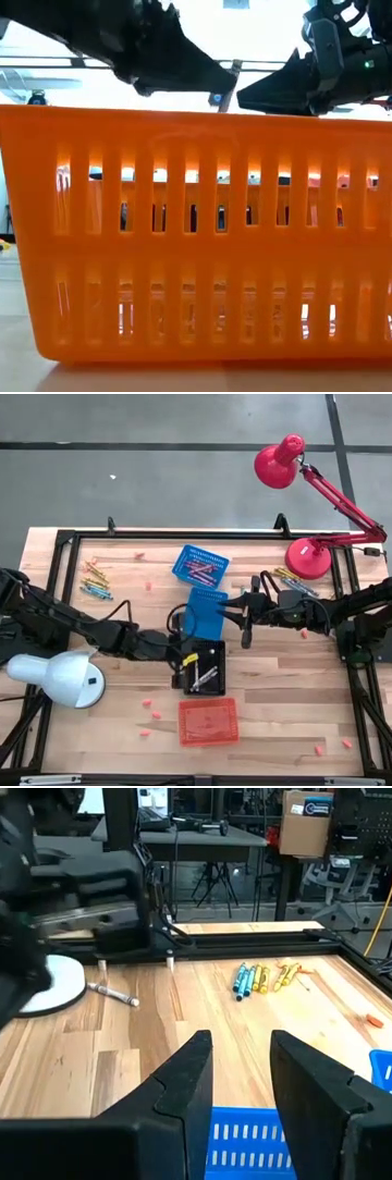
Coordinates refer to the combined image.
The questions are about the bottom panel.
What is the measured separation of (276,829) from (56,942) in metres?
2.13

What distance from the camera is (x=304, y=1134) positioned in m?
0.08

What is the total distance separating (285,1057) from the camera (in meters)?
0.09

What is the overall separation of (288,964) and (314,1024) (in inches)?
6.76

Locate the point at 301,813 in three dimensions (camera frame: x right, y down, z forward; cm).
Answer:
(60.7, -98.2, 199.2)

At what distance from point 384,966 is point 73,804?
0.48m

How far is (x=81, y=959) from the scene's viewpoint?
1.863 feet

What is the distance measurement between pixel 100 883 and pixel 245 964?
433 millimetres

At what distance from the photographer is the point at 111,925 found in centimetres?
18.7

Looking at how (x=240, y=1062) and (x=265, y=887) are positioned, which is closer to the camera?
(x=240, y=1062)

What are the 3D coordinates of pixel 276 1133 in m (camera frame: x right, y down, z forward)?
(0.059, 0.109, 0.255)

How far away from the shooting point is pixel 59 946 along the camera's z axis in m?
0.58

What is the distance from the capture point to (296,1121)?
81 mm

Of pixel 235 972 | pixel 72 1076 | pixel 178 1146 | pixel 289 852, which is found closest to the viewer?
pixel 178 1146

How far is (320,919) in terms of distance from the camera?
3.29 meters

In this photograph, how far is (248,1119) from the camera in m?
0.25

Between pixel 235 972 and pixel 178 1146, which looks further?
pixel 235 972

